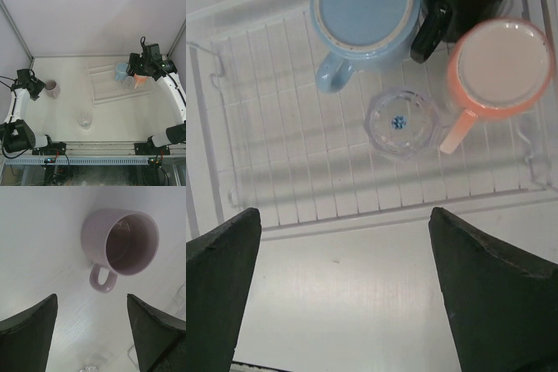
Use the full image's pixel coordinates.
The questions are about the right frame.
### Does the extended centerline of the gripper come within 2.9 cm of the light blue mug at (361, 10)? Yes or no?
Yes

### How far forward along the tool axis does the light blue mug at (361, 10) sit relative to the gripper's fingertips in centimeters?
21.3 cm

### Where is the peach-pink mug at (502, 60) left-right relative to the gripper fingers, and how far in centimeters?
Right 12.7 cm

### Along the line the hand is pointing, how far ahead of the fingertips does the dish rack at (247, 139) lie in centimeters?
25.2 cm

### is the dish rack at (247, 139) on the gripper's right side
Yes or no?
No

